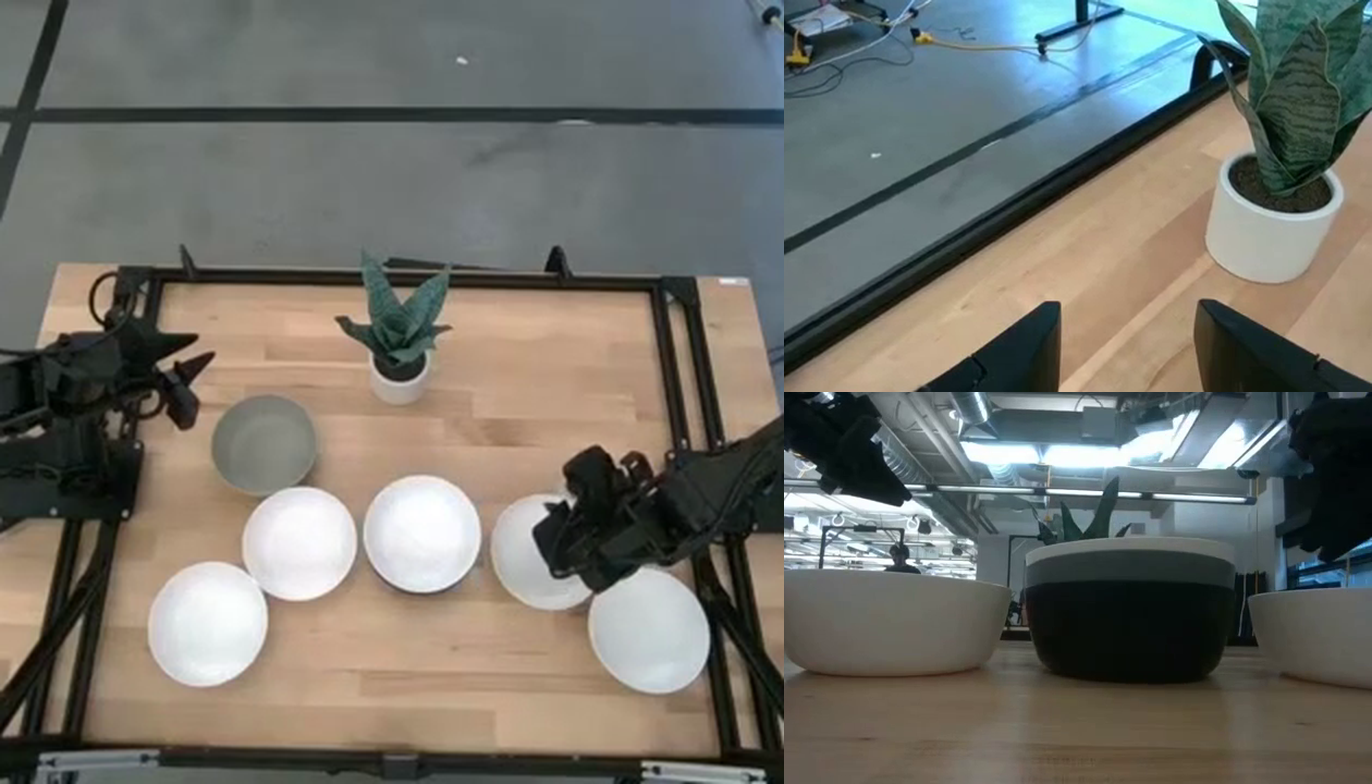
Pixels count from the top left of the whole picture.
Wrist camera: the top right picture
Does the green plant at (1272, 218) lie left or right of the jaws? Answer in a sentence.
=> With the gripper as reference, the green plant at (1272, 218) sits to the right.
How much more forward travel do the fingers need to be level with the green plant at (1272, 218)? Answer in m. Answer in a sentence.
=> The axial distance from the jaws to the green plant at (1272, 218) is 0.220 metres.
